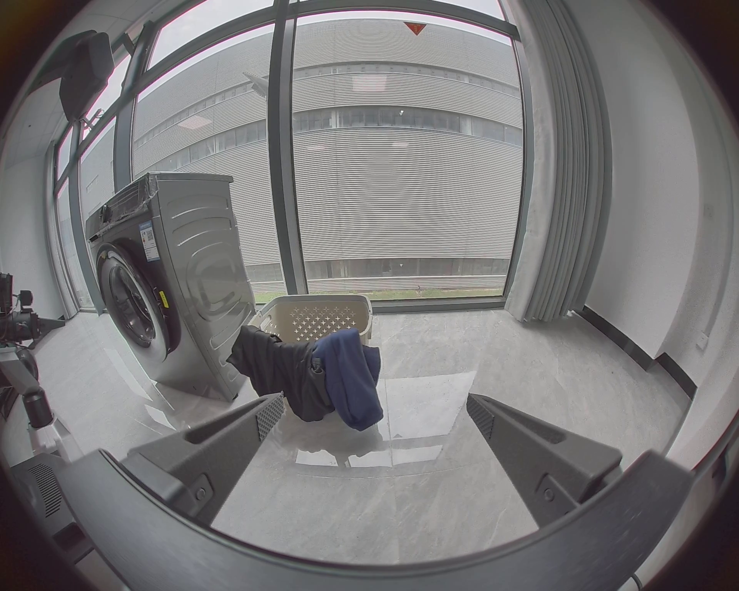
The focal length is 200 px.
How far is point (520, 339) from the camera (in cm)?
95.3
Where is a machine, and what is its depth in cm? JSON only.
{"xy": [191, 249], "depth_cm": 48.5}
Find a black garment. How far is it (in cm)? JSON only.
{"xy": [275, 366], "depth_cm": 50.4}
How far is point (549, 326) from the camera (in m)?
1.023
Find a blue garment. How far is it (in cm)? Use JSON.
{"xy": [350, 364], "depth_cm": 48.6}
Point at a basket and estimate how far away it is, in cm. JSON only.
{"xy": [296, 319], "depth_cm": 75.9}
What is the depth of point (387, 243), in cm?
117.8
